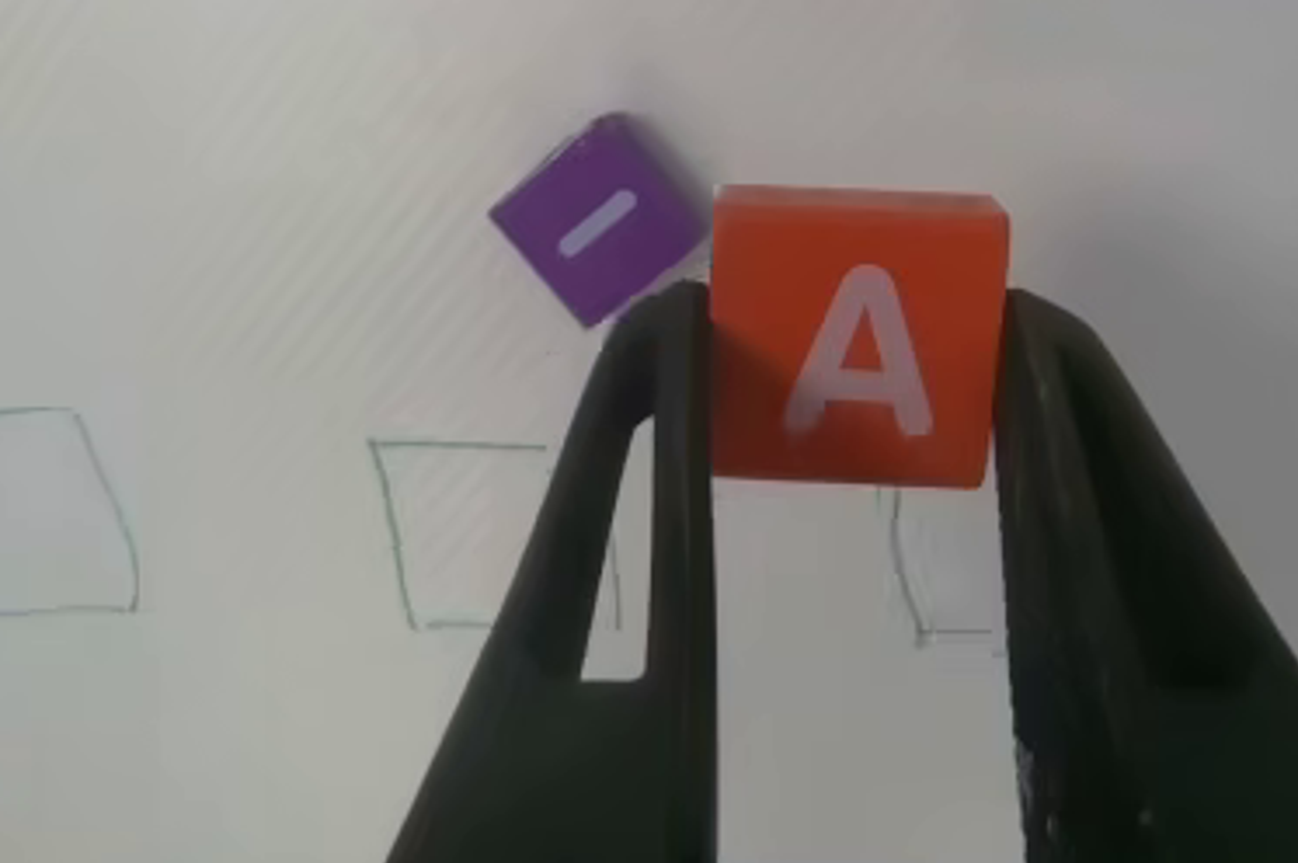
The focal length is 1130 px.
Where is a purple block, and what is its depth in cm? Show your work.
Position in the image: (603, 224)
Edges: (536, 273), (663, 170)
Apparent size = sqrt((663 - 536)^2 + (273 - 170)^2) = 164 px
True size: about 3.1 cm
Depth = focal length * true size / apparent size = 1130 * 3.1 / 164 = 21.4 cm
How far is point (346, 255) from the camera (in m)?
0.233
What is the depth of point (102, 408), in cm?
24.7
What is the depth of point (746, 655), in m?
0.254
